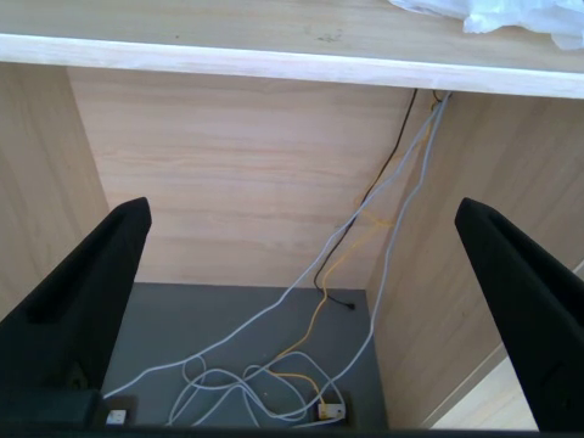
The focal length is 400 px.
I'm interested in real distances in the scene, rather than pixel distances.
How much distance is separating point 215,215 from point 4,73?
55.0cm

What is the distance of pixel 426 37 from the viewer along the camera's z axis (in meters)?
0.305

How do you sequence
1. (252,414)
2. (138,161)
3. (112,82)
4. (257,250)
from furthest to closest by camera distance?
(257,250) > (252,414) > (138,161) > (112,82)

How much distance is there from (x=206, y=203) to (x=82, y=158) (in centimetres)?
29.7

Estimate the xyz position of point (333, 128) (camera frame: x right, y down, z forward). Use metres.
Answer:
(0.090, -0.191, 0.883)

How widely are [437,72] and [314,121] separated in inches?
24.37

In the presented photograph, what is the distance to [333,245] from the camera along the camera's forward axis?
3.697 feet

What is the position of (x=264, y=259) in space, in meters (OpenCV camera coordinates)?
(-0.077, 0.118, 1.179)

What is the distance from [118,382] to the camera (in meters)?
1.041

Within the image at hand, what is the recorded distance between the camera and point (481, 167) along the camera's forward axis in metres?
0.692

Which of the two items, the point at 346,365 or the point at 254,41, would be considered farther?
the point at 346,365

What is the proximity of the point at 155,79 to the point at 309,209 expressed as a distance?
0.467 m

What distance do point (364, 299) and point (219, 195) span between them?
0.561m

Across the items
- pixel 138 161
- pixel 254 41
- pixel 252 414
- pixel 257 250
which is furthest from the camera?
pixel 257 250

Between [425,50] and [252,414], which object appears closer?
[425,50]

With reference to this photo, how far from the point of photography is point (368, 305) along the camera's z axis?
1246mm

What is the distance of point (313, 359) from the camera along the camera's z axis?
1.126 meters

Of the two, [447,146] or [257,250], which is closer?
[447,146]

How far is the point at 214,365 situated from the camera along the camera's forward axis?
3.585ft

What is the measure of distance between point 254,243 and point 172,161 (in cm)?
33.2

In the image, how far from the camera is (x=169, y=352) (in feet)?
3.623

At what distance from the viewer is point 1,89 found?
598mm

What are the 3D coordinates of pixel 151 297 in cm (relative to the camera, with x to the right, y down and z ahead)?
(-41.5, 23.4, 120.6)
